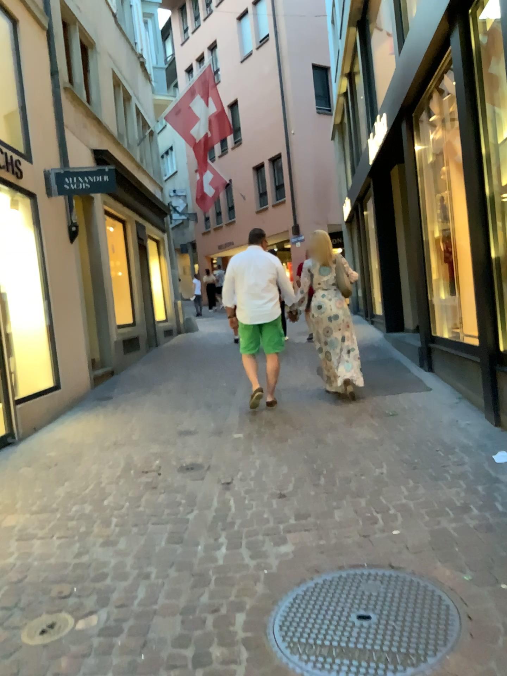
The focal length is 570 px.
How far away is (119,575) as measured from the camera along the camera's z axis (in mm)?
2643

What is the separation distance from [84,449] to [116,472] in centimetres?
75

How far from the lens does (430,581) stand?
90.5 inches

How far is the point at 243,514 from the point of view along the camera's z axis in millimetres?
3172

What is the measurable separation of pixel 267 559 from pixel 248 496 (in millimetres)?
801

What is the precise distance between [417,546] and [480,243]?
2.36 meters

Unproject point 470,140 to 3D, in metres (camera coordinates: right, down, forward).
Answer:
(1.58, -1.38, 4.11)

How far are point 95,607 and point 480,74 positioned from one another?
419cm

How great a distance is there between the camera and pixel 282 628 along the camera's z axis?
210 cm

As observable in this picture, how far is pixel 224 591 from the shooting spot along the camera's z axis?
242cm

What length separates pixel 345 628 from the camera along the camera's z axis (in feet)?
6.81

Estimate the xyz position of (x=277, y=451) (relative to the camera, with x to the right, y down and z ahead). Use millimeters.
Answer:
(187, 905, 4238)

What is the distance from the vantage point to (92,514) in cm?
335

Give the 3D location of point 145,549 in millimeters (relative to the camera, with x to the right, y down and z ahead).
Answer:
(-544, 1110, 2877)

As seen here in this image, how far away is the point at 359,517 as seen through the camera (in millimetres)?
2943

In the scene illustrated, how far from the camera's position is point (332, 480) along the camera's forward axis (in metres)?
3.51
